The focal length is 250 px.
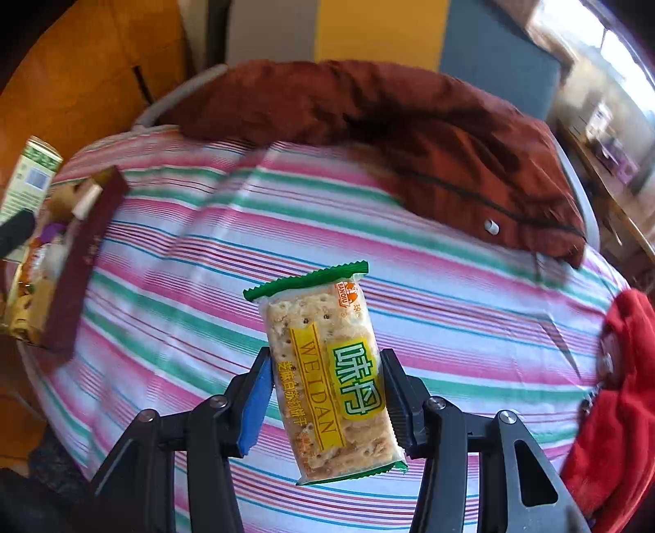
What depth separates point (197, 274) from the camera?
216 mm

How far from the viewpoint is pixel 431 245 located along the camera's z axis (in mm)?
233

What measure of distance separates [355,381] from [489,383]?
159mm

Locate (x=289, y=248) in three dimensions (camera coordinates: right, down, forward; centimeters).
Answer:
(-3.4, -3.6, 22.9)

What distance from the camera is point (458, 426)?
63mm

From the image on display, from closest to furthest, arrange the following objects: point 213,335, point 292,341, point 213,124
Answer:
point 292,341 → point 213,335 → point 213,124

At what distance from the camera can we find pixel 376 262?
8.87 inches

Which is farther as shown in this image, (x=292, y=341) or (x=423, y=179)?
(x=423, y=179)

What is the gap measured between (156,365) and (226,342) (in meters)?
0.073

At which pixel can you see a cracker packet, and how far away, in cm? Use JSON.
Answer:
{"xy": [332, 381], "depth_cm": 10.3}

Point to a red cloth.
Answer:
(614, 394)

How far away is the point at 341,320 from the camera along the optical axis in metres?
0.111

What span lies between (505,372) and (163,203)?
16.75 inches

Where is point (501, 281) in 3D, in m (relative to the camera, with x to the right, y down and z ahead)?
(0.182, -0.006, 0.217)

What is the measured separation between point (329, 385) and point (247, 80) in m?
0.310

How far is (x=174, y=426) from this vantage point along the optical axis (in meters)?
0.064

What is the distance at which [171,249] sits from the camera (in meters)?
0.234

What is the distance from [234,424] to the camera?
69mm

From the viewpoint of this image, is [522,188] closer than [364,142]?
Yes

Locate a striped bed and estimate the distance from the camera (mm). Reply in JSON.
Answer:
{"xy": [254, 230], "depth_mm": 237}
